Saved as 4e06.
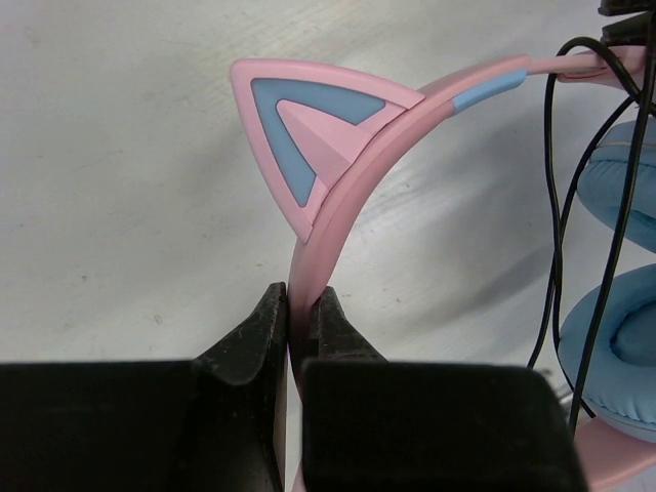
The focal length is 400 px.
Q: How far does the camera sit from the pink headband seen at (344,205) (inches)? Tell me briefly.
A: The camera is 4.5 inches from the pink headband seen at (344,205).
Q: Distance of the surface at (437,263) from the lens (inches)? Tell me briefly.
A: That's 9.8 inches.
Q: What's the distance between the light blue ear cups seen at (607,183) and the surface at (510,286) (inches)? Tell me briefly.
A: Estimated: 4.8 inches.
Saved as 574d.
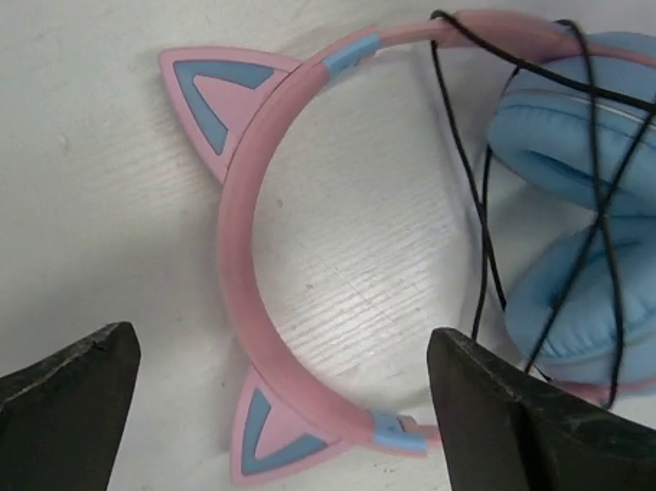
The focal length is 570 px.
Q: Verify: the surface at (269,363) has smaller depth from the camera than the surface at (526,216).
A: Yes
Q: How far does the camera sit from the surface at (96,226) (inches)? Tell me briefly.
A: Roughly 9.1 inches.
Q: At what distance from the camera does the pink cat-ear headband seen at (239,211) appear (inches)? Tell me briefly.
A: Close to 9.0 inches.
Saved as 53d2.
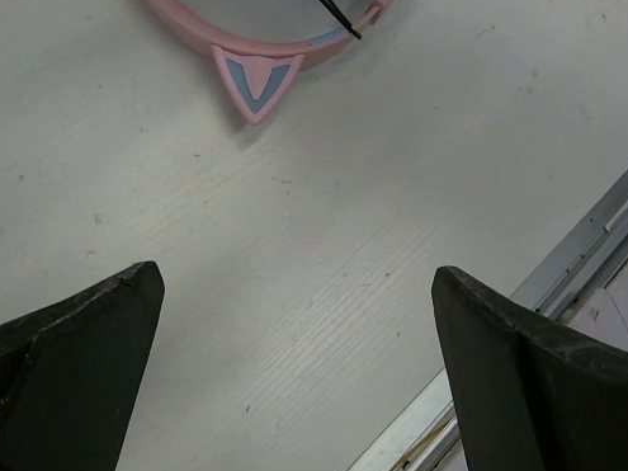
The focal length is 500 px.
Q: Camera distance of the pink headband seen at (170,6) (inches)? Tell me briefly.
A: The depth is 11.1 inches.
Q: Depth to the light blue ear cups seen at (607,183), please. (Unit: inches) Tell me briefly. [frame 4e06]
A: 6.1 inches, roughly.
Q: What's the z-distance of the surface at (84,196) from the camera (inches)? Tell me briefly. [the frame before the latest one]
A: Approximately 9.1 inches.
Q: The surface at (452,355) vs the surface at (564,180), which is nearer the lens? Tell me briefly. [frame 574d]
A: The surface at (452,355), it seems.
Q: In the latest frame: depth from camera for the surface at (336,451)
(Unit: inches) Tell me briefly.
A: Its depth is about 11.5 inches.
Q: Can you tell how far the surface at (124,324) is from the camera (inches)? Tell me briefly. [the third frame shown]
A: Maybe 5.0 inches.
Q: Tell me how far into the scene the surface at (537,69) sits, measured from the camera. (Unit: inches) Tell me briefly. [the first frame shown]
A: That's 4.1 inches.
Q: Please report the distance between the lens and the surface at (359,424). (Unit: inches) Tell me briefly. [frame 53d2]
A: Approximately 11.8 inches.
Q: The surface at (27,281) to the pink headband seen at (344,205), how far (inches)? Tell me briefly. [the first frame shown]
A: Somewhere around 7.7 inches.
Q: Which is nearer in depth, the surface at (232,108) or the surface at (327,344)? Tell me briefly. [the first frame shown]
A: It's the surface at (327,344).
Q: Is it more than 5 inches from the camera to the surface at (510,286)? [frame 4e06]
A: Yes
